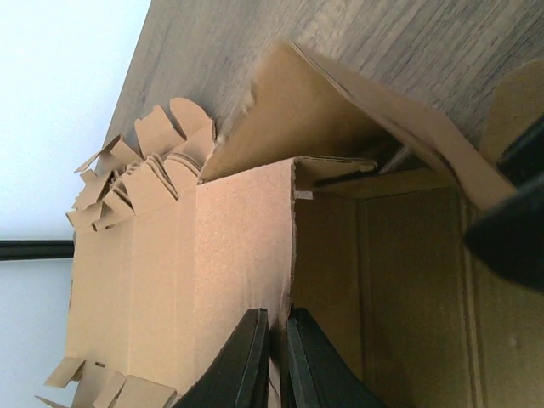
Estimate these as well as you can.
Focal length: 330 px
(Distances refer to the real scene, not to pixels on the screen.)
A straight line from the point at [389, 259] to the point at [347, 336] would be 45mm long.
A straight line from the point at [246, 65] to the point at [470, 47] would be 178mm long.
A straight line from the point at [100, 388] to the point at [450, 20] would be 475mm long.
By my estimate, the point at [347, 336] is 172mm from the camera.
The range from the camera to the point at [470, 47] is 154mm.
From the lens, the point at [450, 20] is about 161mm away.
